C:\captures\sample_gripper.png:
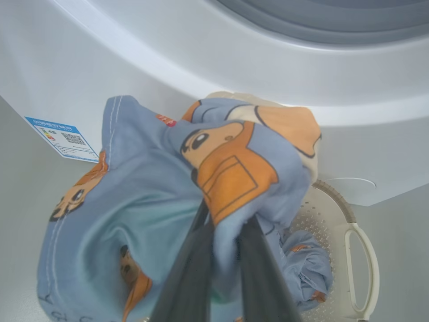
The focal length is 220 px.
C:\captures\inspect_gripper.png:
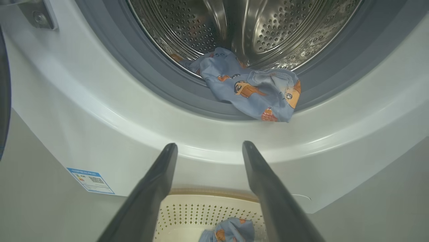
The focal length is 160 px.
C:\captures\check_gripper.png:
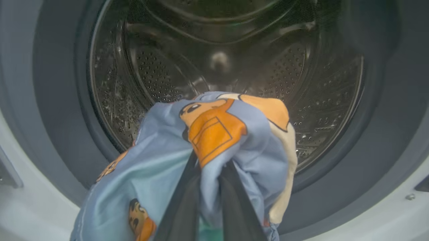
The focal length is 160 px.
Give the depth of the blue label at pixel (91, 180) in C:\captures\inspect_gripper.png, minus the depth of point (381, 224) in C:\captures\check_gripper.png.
6.2 in
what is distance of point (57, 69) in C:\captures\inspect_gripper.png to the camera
6.9 in
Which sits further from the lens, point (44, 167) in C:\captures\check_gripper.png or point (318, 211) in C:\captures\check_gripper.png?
point (318, 211) in C:\captures\check_gripper.png
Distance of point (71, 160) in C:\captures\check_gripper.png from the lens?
5.8 in
